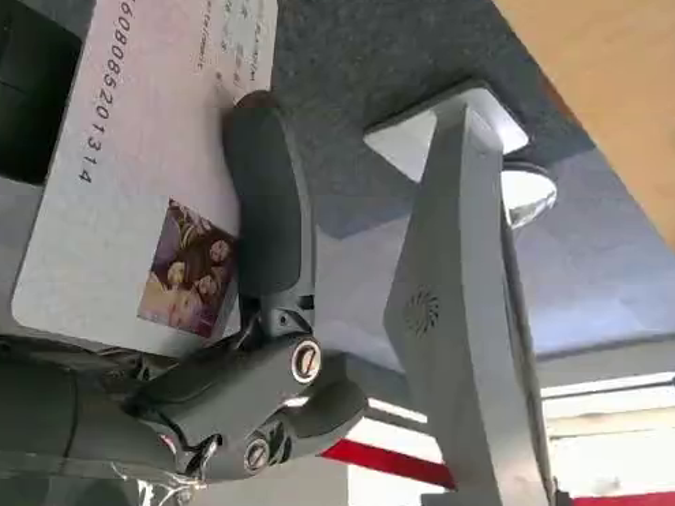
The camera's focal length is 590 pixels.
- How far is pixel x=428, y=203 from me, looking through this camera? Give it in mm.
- 1382 millimetres
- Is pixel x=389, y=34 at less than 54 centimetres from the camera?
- no
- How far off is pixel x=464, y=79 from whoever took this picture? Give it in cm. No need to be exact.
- 143 centimetres
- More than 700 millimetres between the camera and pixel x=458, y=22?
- yes
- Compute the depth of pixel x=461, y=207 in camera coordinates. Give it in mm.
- 1321 millimetres
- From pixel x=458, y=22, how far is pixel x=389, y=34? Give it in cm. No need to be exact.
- 14 centimetres
